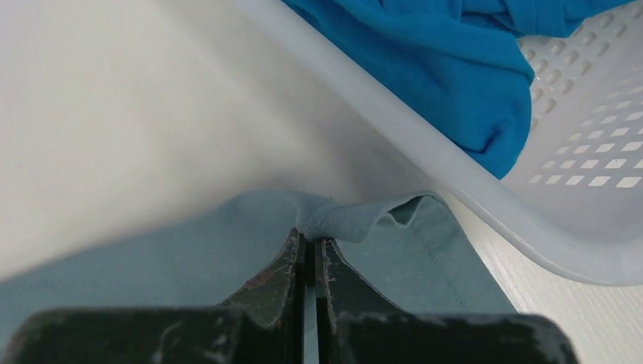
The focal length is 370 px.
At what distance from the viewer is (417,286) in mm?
210

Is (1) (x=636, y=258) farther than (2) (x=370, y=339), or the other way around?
(1) (x=636, y=258)

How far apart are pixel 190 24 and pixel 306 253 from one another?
21.4cm

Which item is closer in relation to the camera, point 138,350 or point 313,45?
point 138,350

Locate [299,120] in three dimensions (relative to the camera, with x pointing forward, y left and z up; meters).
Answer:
(0.241, 0.014, 0.040)

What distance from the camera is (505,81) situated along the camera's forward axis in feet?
0.47

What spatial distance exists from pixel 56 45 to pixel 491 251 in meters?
0.33

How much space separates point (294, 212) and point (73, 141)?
0.17 metres

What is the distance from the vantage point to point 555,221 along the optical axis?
14.9 centimetres

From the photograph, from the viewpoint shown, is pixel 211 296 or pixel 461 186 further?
pixel 211 296

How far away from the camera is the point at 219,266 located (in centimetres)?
22.6

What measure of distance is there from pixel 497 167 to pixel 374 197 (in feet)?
0.28

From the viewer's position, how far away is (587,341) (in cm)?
20.4

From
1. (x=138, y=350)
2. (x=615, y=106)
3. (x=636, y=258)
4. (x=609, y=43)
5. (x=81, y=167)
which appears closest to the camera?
(x=138, y=350)

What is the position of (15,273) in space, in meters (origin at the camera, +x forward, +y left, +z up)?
(0.244, 0.204, -0.061)

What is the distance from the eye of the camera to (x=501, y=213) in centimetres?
12.1

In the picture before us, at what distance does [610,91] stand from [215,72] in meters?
0.24

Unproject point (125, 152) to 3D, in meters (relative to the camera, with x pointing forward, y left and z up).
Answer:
(0.250, 0.133, 0.020)

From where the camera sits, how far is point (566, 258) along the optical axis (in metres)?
0.12

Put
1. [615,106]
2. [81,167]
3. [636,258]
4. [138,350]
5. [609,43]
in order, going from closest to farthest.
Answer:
[138,350] < [636,258] < [615,106] < [609,43] < [81,167]

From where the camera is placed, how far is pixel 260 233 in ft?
0.74

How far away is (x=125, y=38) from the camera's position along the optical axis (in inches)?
10.38

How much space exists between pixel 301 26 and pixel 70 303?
0.727ft
